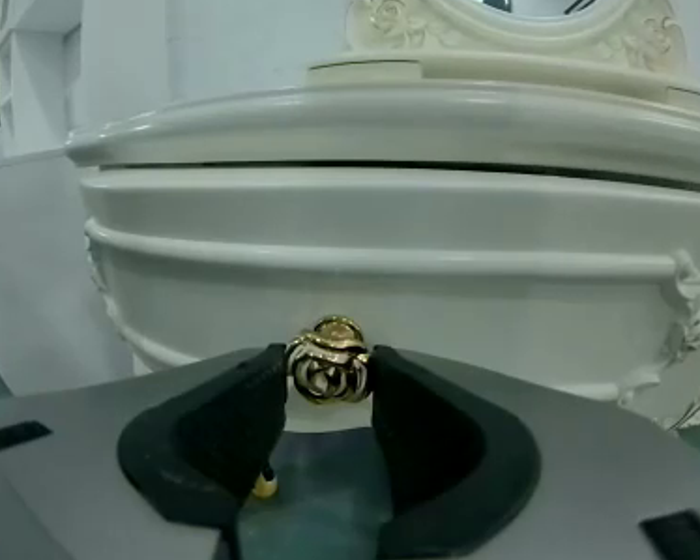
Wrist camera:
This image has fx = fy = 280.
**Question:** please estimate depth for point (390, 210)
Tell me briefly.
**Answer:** Around 97 millimeters.

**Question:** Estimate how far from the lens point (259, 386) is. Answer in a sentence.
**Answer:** The camera is 87 millimeters from point (259, 386).

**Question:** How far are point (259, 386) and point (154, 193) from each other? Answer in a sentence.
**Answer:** That's roughly 88 millimeters.

